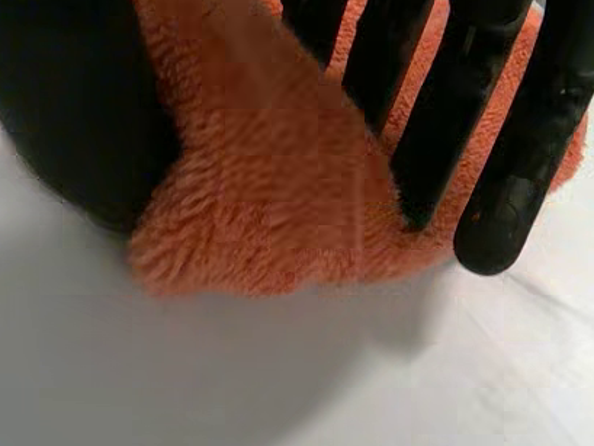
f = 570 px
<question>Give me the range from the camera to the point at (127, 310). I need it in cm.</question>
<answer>Approx. 10.9 centimeters</answer>
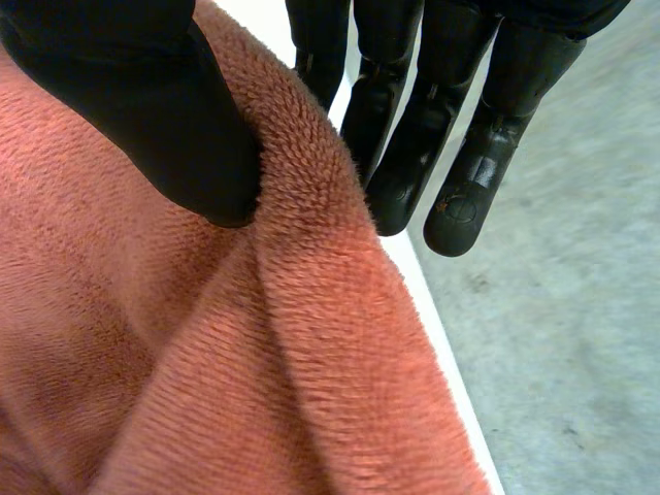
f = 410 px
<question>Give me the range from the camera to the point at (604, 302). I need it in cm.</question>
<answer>Approx. 46.6 centimeters</answer>
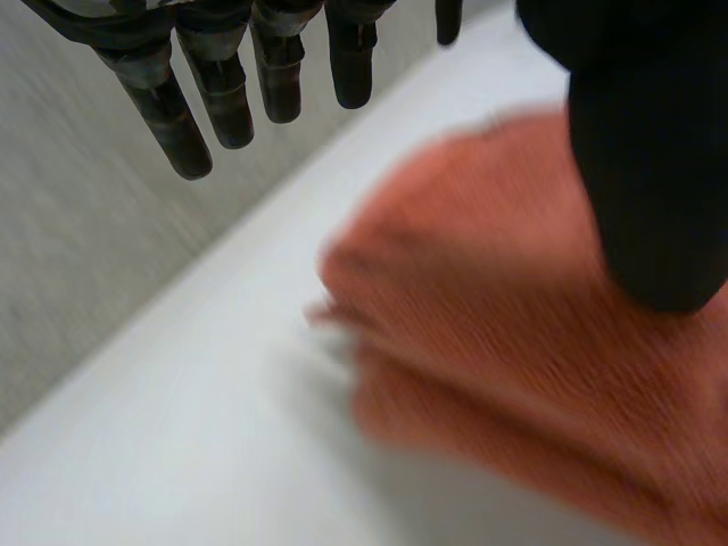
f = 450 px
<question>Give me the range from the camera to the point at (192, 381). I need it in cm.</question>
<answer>Approx. 35.3 centimeters</answer>
